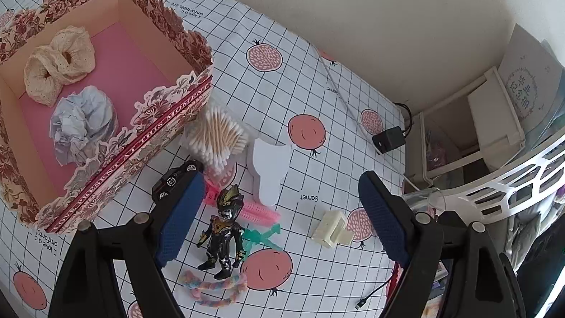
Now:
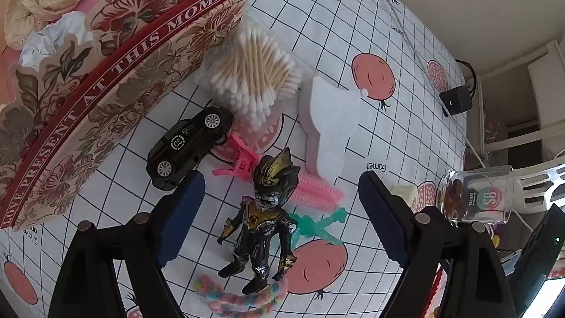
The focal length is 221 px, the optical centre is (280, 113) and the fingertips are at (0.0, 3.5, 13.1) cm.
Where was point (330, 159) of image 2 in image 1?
[268, 193]
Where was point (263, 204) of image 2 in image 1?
[223, 217]
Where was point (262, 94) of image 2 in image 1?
[221, 152]
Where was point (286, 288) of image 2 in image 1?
[245, 281]
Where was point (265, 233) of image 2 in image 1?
[225, 235]
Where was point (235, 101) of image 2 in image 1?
[204, 156]
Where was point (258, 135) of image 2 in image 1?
[220, 177]
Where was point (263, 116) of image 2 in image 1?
[222, 165]
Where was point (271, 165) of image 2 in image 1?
[226, 194]
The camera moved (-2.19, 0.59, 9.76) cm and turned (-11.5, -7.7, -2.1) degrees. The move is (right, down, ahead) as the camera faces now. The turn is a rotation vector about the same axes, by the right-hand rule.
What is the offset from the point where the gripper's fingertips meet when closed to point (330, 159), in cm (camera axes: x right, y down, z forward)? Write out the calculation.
Match in image 1: (268, 193)
Lens distortion: too large to triangulate
Depth ≈ 17.3 cm
Right of the camera ≈ 4.1 cm
Down from the camera ≈ 3.7 cm
From the fingertips = (right, down, depth) - fingertips = (4.1, 3.7, 17.3) - (0.0, 3.5, 13.1) = (4.1, 0.2, 4.2) cm
Between the fingers? no
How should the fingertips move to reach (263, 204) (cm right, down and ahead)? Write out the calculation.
Match in image 1: (223, 217)
Lens distortion: too large to triangulate
Depth ≈ 12.3 cm
Right of the camera ≈ -1.0 cm
Down from the camera ≈ 5.4 cm
From the fingertips = (right, down, depth) - fingertips = (-1.0, 5.4, 12.3) - (0.0, 3.5, 13.1) = (-1.0, 1.9, -0.8) cm
Between the fingers? maybe
